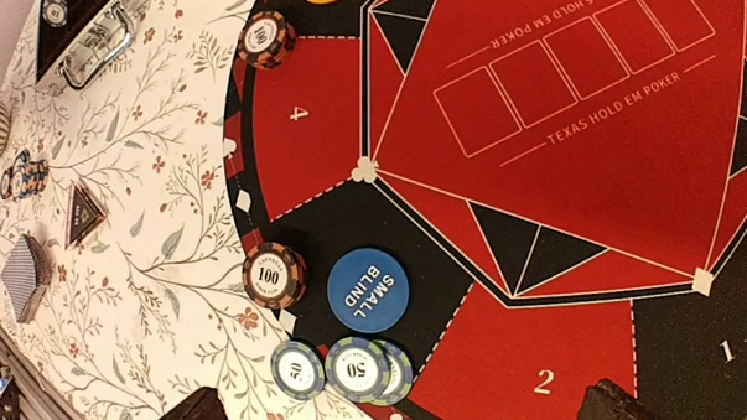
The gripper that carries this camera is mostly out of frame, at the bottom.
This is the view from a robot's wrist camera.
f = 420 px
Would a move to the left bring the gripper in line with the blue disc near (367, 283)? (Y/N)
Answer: Y.
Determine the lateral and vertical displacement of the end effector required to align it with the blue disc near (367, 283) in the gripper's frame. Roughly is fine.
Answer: 2 cm to the left / 6 cm down.
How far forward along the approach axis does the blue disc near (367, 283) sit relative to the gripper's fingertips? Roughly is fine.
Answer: Roughly 13 cm.
